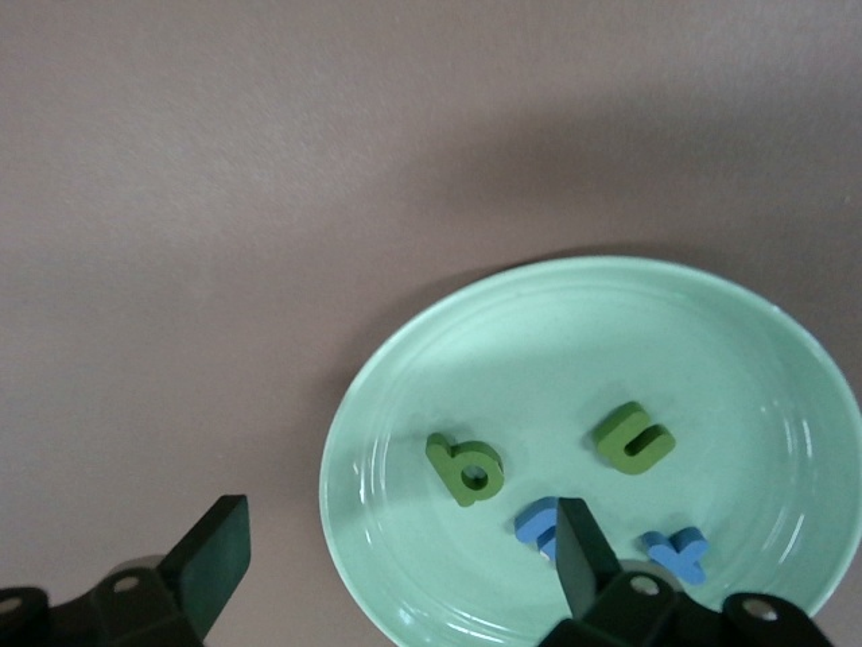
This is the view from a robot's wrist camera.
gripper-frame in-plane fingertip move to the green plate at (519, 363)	4.3 cm right, 4.6 cm up
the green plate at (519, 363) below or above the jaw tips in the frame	above
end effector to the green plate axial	4.2 cm
